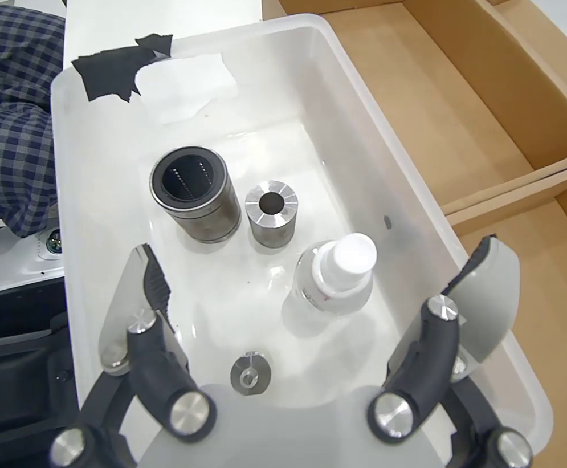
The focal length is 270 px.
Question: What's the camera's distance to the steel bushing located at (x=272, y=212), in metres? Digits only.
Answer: 0.208

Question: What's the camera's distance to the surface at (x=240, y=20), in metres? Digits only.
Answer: 0.335

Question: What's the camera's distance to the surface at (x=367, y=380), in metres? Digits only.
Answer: 0.205

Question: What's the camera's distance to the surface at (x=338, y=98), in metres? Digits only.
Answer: 0.200

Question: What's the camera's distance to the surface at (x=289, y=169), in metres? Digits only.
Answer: 0.263

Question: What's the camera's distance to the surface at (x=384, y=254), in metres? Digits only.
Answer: 0.207

